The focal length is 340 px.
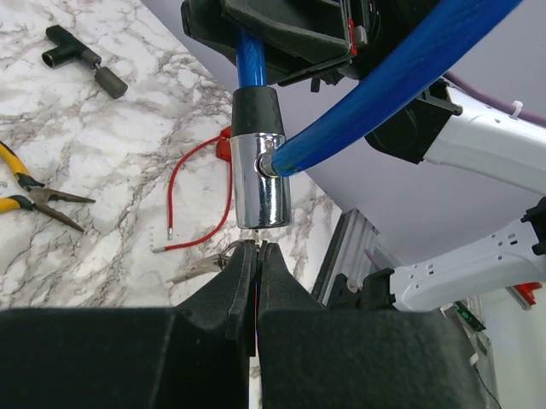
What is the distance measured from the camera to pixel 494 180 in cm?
64.7

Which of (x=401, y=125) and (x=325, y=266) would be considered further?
(x=325, y=266)

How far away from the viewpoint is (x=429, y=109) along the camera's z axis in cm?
26.9

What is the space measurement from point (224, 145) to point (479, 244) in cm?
42.7

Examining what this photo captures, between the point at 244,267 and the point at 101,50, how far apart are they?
0.59m

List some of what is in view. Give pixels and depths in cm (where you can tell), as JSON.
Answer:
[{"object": "yellow-handled pliers", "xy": [35, 201], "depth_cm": 36.7}, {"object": "marble table", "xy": [119, 145], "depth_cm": 48.3}, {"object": "blue cable", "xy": [384, 93]}, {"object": "chrome lock cylinder", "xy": [260, 180], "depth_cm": 13.6}, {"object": "red wire", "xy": [171, 195]}]

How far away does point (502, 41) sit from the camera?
1.689 feet

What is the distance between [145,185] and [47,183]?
0.394 feet

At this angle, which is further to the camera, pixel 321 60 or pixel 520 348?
pixel 520 348

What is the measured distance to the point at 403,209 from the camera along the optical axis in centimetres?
76.0

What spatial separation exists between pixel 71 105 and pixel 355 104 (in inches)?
19.54

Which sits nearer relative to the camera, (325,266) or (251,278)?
(251,278)

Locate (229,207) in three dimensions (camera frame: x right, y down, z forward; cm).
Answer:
(-7.8, -0.2, 56.1)

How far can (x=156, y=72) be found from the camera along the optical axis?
1.980ft

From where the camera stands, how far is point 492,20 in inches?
2.70

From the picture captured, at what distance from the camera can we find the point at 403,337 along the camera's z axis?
0.03 m

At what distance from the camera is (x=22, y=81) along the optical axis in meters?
0.43

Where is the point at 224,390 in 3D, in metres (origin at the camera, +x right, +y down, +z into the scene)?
(-0.009, 0.034, 0.061)
